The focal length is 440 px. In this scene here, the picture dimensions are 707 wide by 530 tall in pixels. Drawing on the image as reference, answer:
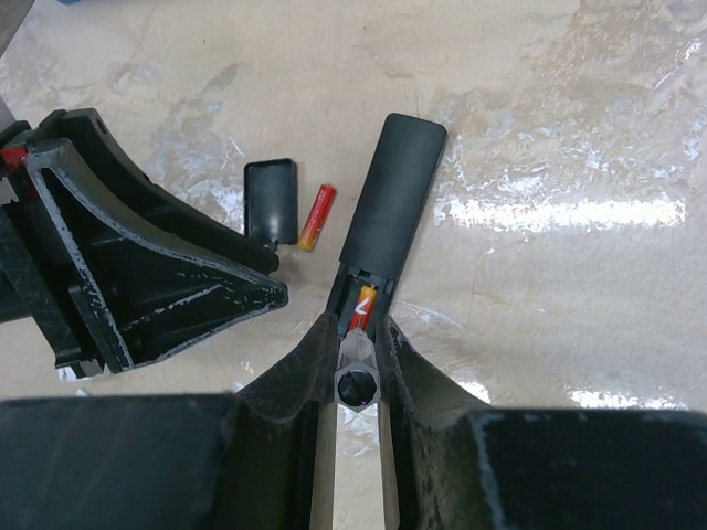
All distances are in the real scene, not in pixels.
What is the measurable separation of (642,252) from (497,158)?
9.1 cm

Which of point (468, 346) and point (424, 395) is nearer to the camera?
point (424, 395)

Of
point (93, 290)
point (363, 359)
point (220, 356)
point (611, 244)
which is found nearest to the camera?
point (363, 359)

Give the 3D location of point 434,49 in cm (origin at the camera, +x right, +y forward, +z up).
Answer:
(4.4, 26.2, 13.5)

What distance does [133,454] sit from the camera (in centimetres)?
3.2

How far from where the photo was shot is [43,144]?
0.151 metres

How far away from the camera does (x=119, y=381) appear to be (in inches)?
13.32

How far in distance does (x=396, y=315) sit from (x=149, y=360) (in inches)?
5.41

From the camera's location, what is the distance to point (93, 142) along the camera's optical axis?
19.3cm

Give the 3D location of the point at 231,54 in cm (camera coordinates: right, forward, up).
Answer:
(-9.4, 31.1, 15.7)

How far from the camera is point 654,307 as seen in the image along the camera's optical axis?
22.1 cm

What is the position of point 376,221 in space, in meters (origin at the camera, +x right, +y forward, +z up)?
(0.008, 0.259, 0.030)

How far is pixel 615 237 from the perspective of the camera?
0.227 meters

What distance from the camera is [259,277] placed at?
214 millimetres

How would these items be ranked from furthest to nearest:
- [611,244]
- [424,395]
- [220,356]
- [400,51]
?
1. [220,356]
2. [400,51]
3. [611,244]
4. [424,395]

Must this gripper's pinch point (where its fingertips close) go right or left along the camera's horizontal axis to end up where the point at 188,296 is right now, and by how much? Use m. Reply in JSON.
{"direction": "left", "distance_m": 0.079}

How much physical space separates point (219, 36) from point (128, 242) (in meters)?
0.212

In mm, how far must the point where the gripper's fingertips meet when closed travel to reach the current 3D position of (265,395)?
70

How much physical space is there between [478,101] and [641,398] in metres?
0.184

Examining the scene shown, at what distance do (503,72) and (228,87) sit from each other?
0.621 ft

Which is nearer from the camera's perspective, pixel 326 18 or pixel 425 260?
pixel 425 260

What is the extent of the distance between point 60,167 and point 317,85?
182mm

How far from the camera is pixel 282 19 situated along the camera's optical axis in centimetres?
29.7

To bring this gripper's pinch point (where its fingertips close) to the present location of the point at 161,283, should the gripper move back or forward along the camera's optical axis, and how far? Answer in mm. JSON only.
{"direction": "forward", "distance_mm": 42}

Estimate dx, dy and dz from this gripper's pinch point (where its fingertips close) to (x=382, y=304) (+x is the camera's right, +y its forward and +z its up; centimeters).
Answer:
(1.4, 10.9, -0.1)

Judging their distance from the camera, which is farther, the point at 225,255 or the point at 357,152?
the point at 357,152

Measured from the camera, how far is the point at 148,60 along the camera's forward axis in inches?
13.26
